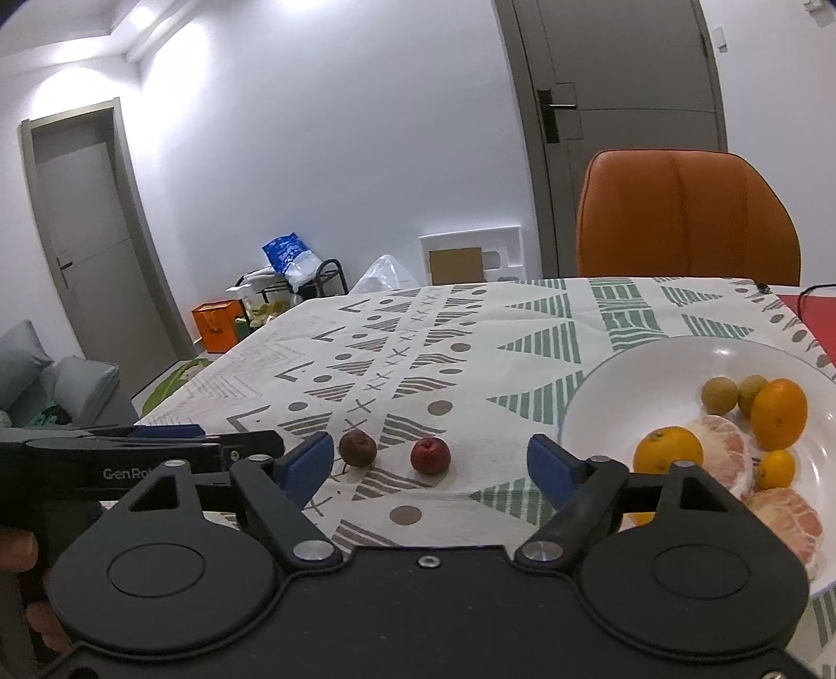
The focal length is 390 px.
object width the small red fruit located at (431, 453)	1.0 in
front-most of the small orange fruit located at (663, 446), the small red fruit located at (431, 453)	the small orange fruit
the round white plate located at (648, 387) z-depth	9.2 in
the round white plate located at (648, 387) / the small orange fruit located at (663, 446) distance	3.0 in
